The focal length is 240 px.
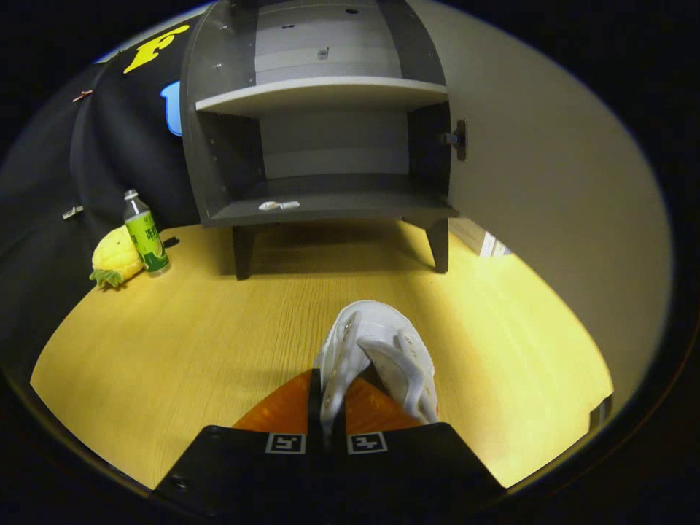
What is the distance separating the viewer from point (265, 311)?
0.286 metres

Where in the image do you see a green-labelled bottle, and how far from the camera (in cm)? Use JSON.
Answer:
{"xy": [146, 233], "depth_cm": 31.7}

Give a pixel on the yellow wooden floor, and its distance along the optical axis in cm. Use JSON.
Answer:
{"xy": [184, 342], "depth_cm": 23.2}

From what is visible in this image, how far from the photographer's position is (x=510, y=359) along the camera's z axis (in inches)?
8.06

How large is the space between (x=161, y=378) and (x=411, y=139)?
62.8 cm

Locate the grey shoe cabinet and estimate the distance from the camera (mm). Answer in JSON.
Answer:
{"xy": [324, 131], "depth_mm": 448}

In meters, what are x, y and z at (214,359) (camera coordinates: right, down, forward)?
(-0.148, 0.124, 0.213)

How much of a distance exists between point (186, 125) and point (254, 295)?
285 millimetres

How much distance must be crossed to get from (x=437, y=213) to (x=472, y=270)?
158 millimetres

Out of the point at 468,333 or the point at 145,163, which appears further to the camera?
the point at 145,163

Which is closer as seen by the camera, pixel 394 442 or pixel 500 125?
pixel 394 442

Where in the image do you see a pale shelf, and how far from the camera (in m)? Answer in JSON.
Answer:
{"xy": [324, 94], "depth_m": 0.252}

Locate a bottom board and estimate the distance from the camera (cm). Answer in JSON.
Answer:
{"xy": [324, 208], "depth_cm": 28.1}

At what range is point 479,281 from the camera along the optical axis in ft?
1.125

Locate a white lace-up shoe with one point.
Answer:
(383, 349)

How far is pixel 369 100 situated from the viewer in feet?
0.973

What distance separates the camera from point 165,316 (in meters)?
0.272

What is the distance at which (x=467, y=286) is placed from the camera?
331 millimetres

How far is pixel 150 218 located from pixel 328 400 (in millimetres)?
460

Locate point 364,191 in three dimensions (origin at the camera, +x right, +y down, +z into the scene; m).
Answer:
(0.024, -0.125, 0.353)

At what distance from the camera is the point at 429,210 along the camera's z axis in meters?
0.282

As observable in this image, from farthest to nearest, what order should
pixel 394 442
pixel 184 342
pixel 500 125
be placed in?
pixel 184 342
pixel 500 125
pixel 394 442

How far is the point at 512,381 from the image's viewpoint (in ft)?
0.585
